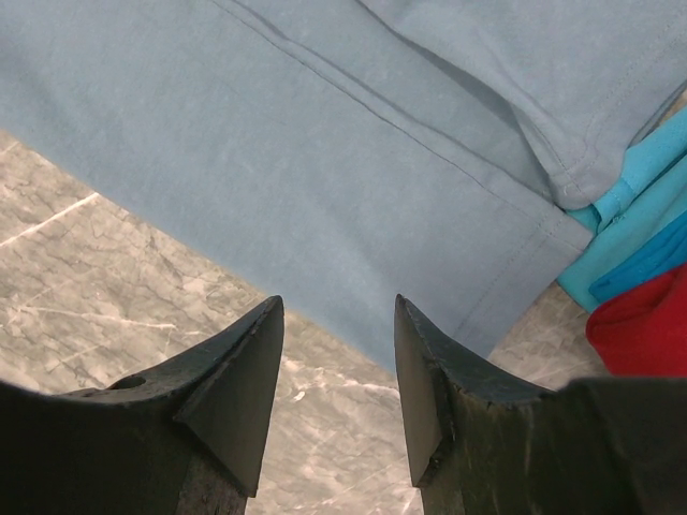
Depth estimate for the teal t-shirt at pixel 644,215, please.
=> 19.5 centimeters
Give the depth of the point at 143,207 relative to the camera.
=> 22.4 centimeters
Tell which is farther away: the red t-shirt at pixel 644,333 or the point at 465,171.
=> the point at 465,171
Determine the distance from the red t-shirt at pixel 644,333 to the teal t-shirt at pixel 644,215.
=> 6.8 centimeters
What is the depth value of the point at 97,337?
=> 24.6 centimeters
